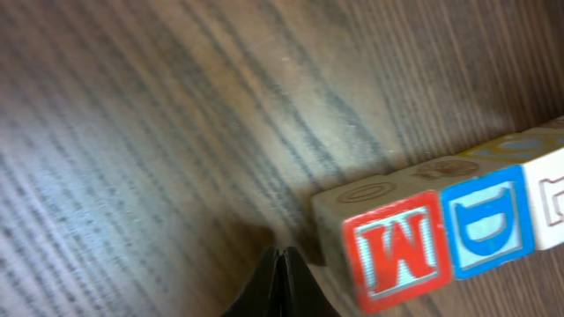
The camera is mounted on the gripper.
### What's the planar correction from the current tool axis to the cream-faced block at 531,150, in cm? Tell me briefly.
Shift 8.5 centimetres to the right and 3.4 centimetres up.

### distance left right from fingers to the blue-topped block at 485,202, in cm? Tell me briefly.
About 6.2 centimetres to the right.

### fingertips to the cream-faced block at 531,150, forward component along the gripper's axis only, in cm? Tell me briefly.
Roughly 1.6 centimetres.

